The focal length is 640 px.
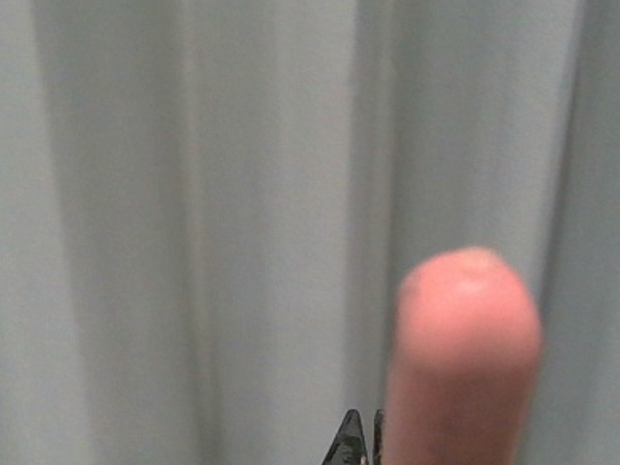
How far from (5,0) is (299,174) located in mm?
168

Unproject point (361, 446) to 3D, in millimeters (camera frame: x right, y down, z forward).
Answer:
(7, 31, 89)

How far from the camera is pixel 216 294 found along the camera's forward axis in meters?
0.408

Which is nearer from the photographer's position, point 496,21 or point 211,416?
point 496,21

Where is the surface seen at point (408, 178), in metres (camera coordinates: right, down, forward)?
(0.064, -0.035, 0.421)

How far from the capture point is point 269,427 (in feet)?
1.377

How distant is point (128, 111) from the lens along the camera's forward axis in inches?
13.69

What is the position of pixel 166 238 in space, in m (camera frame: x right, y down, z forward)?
(-0.084, 0.004, 0.373)

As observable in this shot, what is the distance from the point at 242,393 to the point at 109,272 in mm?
132

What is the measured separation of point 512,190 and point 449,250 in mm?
57

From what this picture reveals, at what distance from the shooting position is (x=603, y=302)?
1.487 ft

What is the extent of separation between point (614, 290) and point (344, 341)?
204 millimetres

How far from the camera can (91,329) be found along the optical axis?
13.59 inches

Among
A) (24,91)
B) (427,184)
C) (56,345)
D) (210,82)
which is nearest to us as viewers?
(24,91)

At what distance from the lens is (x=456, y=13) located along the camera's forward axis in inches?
14.91

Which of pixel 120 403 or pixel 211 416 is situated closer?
pixel 120 403

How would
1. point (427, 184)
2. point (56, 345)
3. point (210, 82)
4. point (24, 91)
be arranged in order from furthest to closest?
point (427, 184) > point (210, 82) > point (56, 345) > point (24, 91)

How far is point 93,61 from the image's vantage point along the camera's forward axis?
0.330 metres

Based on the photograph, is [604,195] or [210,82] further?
[604,195]

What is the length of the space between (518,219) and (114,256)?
9.43 inches

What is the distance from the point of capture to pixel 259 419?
422 mm

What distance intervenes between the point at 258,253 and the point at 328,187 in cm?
6.2

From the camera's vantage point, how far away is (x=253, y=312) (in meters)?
0.399
